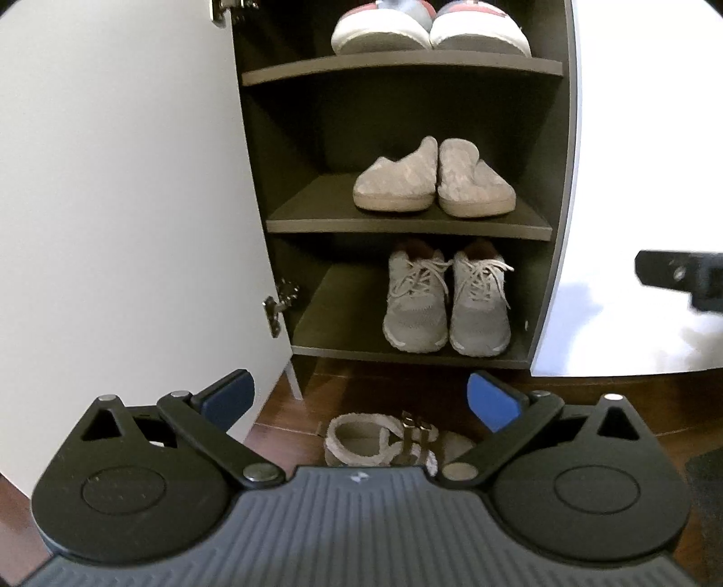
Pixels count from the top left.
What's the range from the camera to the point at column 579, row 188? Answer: It's about 30.4cm away.
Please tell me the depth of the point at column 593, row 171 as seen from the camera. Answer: 28.8cm, roughly.
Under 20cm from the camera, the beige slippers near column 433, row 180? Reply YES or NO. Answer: NO.
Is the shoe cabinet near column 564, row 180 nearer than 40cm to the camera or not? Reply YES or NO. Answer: YES.
